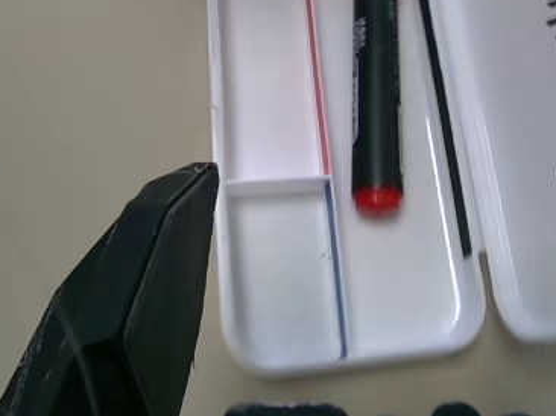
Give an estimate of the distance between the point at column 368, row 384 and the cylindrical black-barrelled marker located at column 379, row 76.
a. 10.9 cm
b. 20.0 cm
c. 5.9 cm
a
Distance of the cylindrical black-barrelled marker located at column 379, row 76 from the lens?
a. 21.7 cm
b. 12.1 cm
a
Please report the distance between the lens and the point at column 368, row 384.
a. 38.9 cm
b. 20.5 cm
b
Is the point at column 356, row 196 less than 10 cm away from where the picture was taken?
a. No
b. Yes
a
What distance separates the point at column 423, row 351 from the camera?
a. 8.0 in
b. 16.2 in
a
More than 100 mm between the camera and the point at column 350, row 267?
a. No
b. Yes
b
